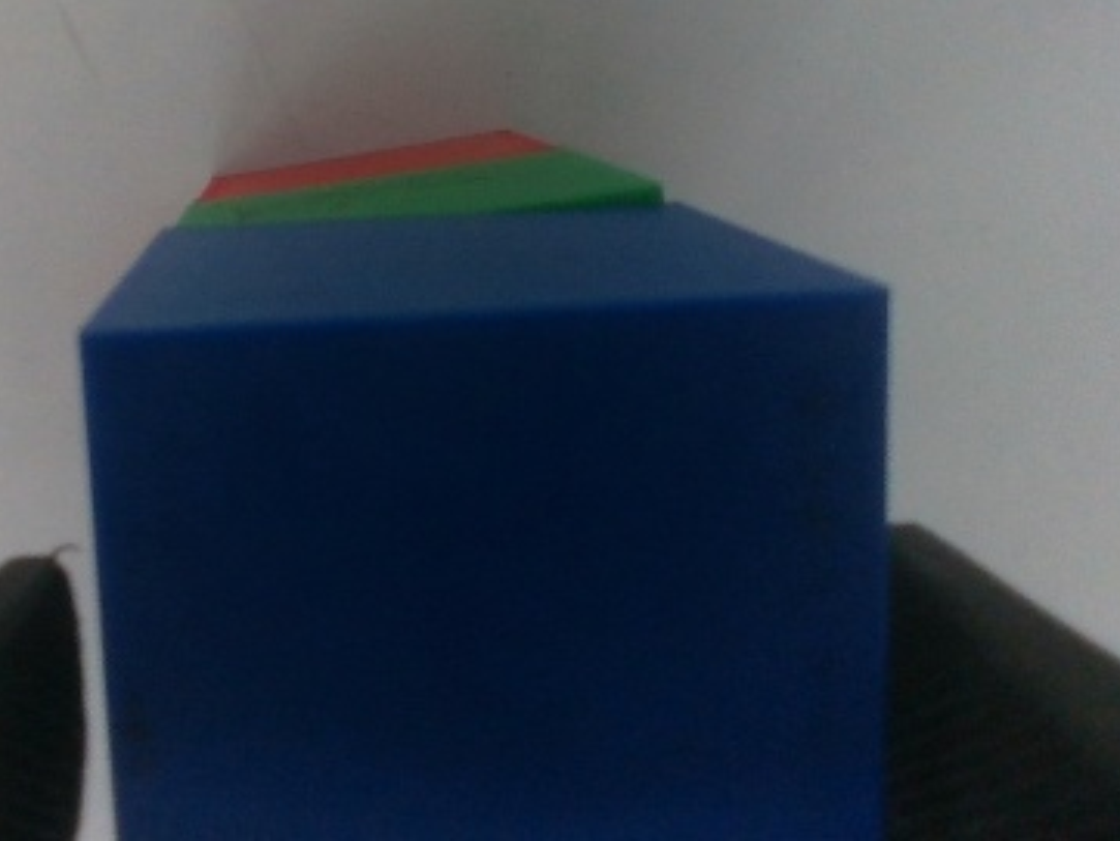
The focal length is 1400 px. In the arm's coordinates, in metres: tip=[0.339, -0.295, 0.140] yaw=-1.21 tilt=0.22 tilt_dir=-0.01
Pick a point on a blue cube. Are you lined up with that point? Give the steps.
Blue cube: at (488, 535)
Where the gripper would land: (484, 627)
Error right in the image ≈ -0.002 m
Error up in the image ≈ 0.019 m
Image right, in the arm's axes = (cos(yaw), sin(yaw)) = (cos(-1.21), sin(-1.21)) = (0.353, -0.936)
Image up, in the arm's axes = (-sin(yaw), cos(yaw)) = (0.936, 0.353)
Move = error right · image right + error up · image up = -0.002 · (0.353, -0.936) + 0.019 · (0.936, 0.353) = (0.017, 0.009) m
Target = tip + move = (0.339, -0.295) + (0.017, 0.009) = (0.356, -0.286) m
Distance to move = √(0.017² + 0.009²) = 0.019 m
Lined up (within 0.02 m)? 0.019 < 0.02, so yes
